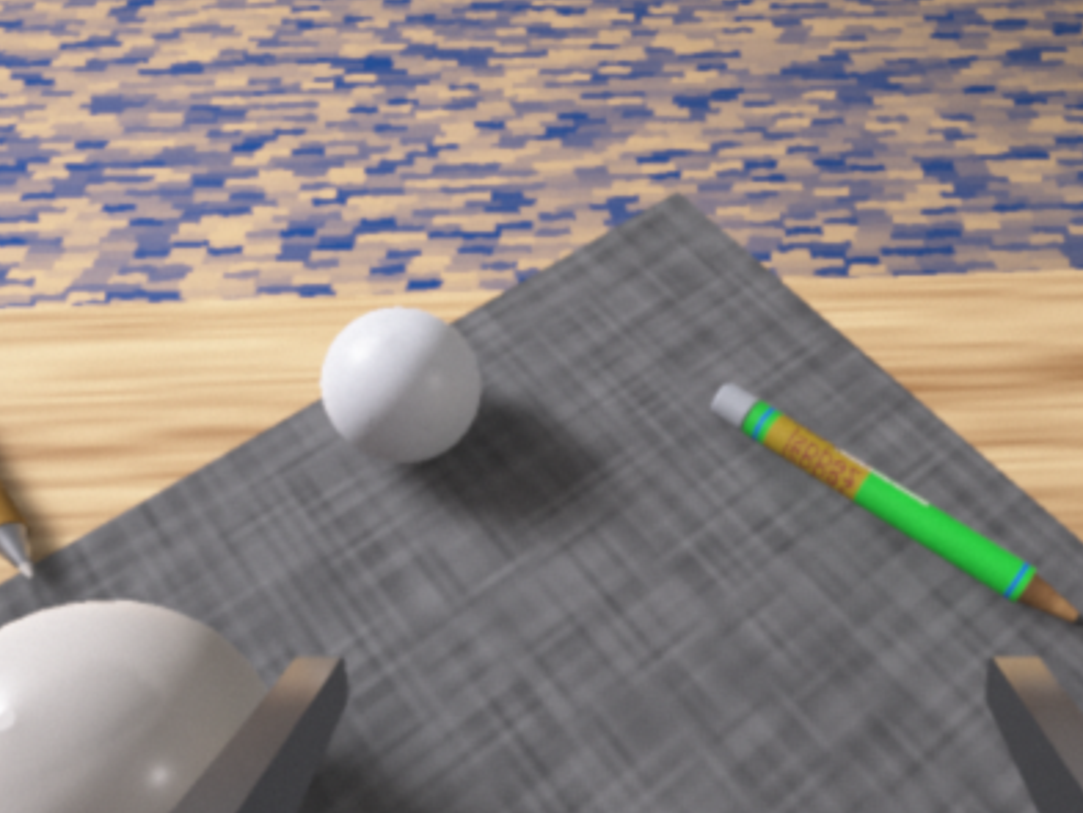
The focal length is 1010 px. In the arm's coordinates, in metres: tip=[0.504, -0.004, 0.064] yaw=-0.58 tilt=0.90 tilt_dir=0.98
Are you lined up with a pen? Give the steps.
Pen: pixel (891, 502)
Spot straight below the gripper: (665, 802)
Error right in the picture ≈ 0.057 m
Error up in the picture ≈ 0.071 m
Picture right, in the arm's axes = (cos(yaw), sin(yaw)) = (cos(-0.58), sin(-0.58)) = (0.836, -0.548)
Picture up, in the arm's axes = (-sin(yaw), cos(yaw)) = (0.548, 0.836)
Move = error right × picture right + error up × picture up = 0.057 × (0.836, -0.548) + 0.071 × (0.548, 0.836) = (0.087, 0.028) m
New position = tip + move = (0.504, -0.004) + (0.087, 0.028) = (0.591, 0.024) m
Distance to move = √(0.087² + 0.028²) = 0.091 m
Lined up (within 0.02 m)? 0.091 ≥ 0.02, so no
